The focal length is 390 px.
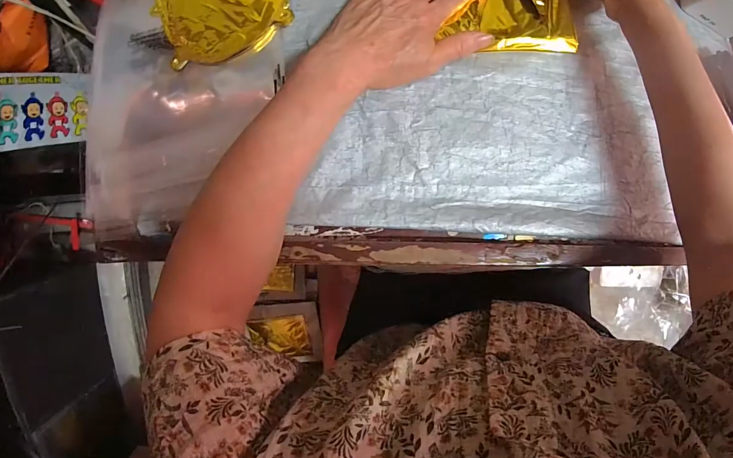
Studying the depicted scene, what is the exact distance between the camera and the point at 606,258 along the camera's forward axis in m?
0.326

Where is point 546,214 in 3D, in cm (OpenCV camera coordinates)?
(15.9, -1.4, 31.9)

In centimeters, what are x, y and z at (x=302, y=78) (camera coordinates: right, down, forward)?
(-4.9, -11.1, 27.0)

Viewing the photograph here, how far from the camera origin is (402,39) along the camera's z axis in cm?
28.2

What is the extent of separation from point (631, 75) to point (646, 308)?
1.050m

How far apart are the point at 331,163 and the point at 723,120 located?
32.9cm

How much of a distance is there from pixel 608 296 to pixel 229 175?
3.815 ft

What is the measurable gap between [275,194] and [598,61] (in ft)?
1.071

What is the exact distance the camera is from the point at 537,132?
32.0 cm

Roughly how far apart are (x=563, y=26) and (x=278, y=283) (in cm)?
71.8

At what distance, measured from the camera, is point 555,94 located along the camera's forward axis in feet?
1.038

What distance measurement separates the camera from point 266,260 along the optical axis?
287 millimetres

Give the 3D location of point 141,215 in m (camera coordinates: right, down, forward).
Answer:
(-0.214, -0.015, 0.321)

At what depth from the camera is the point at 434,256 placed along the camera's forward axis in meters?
0.316

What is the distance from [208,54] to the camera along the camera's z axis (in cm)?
31.5

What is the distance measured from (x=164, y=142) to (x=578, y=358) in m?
0.404

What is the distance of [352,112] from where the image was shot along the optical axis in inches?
12.75

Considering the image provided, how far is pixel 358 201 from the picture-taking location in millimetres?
325
